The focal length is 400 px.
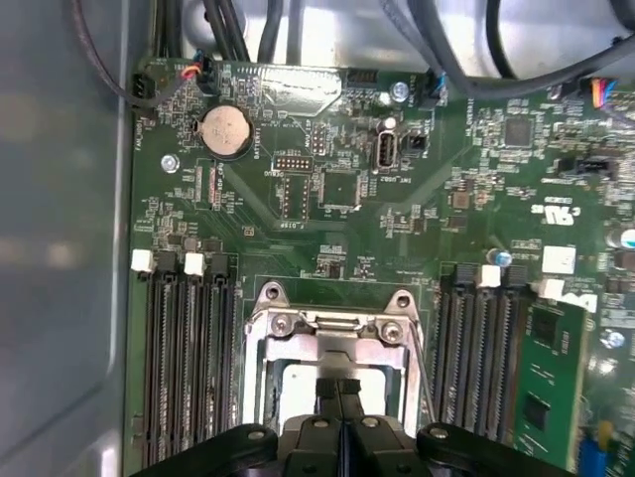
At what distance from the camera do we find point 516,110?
0.542 ft

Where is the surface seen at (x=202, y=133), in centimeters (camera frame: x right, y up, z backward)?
(-4.6, 4.4, -16.0)

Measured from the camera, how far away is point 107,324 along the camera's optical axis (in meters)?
0.16

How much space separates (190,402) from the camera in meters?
0.17

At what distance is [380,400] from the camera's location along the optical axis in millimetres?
163

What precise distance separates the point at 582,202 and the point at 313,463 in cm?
15.5

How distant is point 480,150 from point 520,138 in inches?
0.69

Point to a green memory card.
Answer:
[551,389]

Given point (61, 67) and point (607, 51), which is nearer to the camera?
point (61, 67)

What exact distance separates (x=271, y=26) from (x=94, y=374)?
165 millimetres

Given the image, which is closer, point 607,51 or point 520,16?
point 607,51

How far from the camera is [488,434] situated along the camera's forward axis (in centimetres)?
16.9

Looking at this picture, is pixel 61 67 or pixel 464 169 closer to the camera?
pixel 61 67

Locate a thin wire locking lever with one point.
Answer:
(428,393)

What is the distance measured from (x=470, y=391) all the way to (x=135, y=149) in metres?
0.18

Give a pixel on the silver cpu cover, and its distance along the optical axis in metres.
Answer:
[334,333], 0.163 metres

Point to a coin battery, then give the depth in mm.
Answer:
(225,132), 159 mm

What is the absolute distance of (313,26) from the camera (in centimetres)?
17.7

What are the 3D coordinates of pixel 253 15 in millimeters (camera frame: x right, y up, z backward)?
(-28, 104, -179)

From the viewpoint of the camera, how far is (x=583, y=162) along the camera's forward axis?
0.16m

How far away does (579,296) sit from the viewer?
16.9 centimetres
